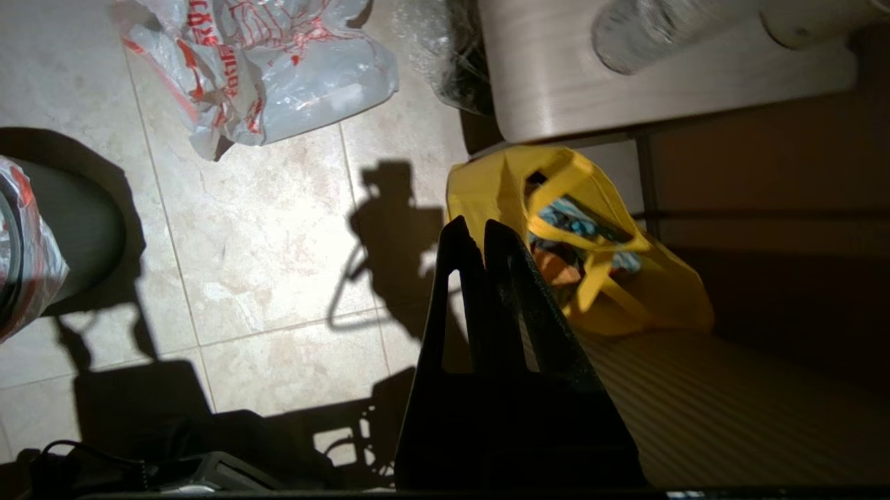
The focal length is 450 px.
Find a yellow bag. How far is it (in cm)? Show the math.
Position in the image: (659, 301)
Edge pixels: (482, 158), (683, 328)
Apparent span = sqrt((683 - 482)^2 + (328 - 158)^2) = 263 px
Actual span: about 34.4 cm
Distance = focal length * actual span / apparent span = 450 * 34.4 / 263 = 58.9 cm
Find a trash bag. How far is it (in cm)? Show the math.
Position in the image: (270, 70)
Edge pixels: (164, 79), (397, 79)
Apparent span = 397 - 164 = 233 px
Actual span: about 34.9 cm
Distance = focal length * actual span / apparent span = 450 * 34.9 / 233 = 67.4 cm
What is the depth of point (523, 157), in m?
0.511
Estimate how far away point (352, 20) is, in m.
0.697
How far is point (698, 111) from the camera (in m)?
0.455
